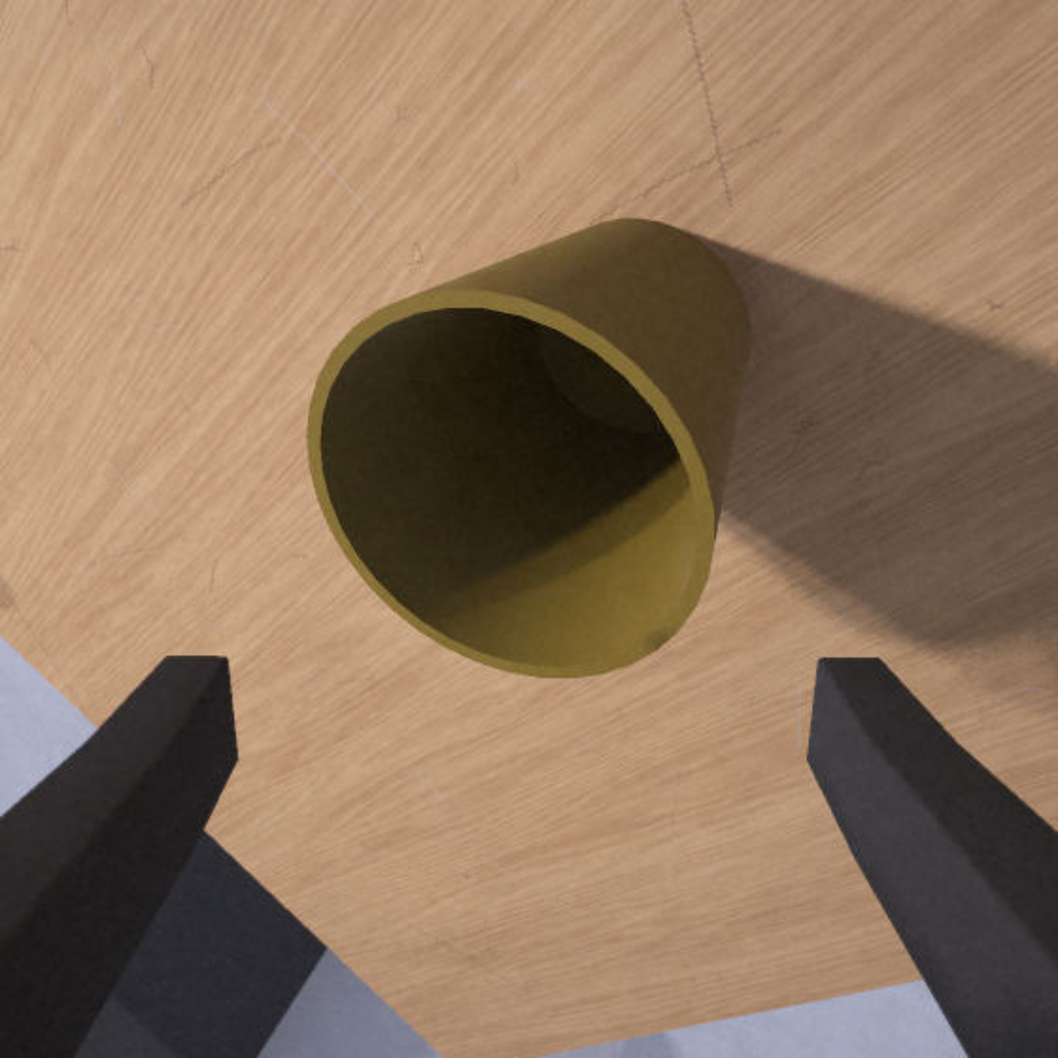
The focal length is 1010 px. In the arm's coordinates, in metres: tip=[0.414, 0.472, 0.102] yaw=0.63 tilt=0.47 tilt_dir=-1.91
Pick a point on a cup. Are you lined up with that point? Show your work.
Cup: at (541, 448)
Spot straight below the gripper: (721, 376)
Error right in the image ≈ -0.038 m
Error up in the image ≈ -0.018 m
Image right, in the arm's axes = (cos(yaw), sin(yaw)) = (cos(0.63), sin(0.63)) = (0.808, 0.589)
Image up, in the arm's axes = (-sin(yaw), cos(yaw)) = (-0.589, 0.808)
Move = error right · image right + error up · image up = -0.038 · (0.808, 0.589) + (-0.018) · (-0.589, 0.808) = (-0.020, -0.037) m
New position = tip + move = (0.414, 0.472) + (-0.020, -0.037) = (0.394, 0.435) m
Distance to move = √((-0.020)² + (-0.037)²) = 0.042 m
Lined up (within 0.02 m)? 0.042 ≥ 0.02, so no
